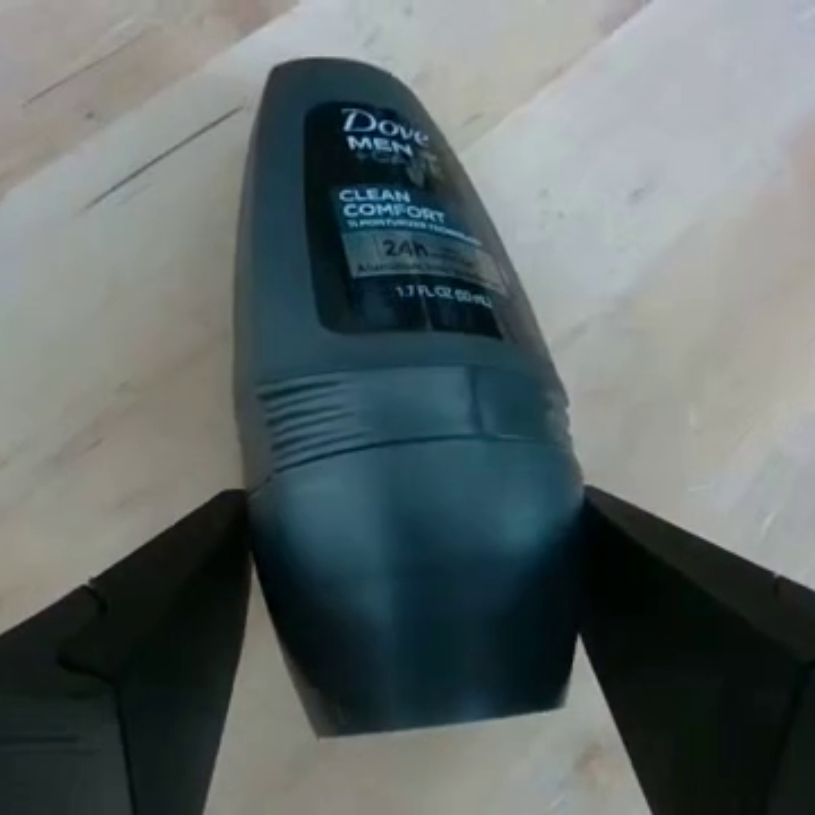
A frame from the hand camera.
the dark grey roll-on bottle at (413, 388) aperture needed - 0.043 meters.
